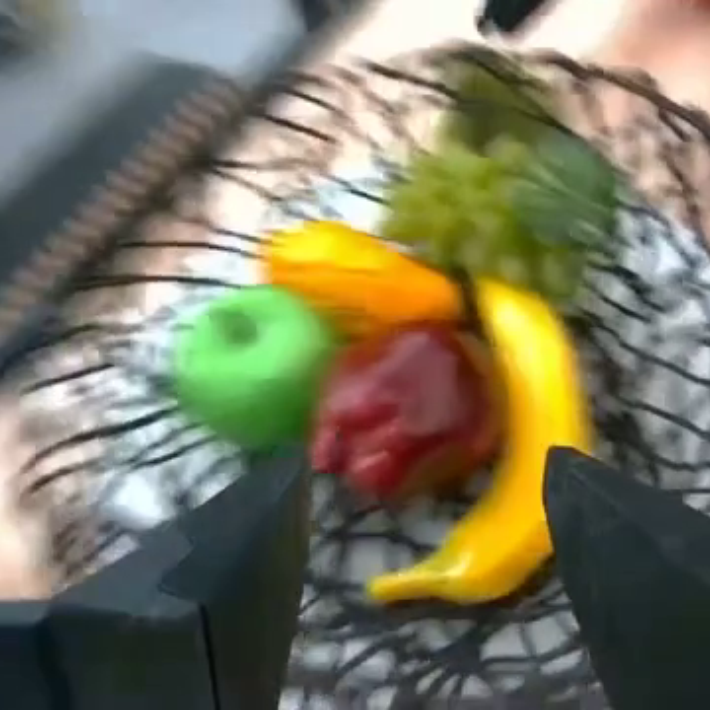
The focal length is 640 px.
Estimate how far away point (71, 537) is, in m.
0.346
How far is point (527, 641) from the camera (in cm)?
26.9
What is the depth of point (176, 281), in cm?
42.7
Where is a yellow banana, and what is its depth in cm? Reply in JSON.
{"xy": [496, 549], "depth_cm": 25.5}
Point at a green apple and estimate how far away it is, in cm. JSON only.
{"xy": [255, 348], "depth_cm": 29.0}
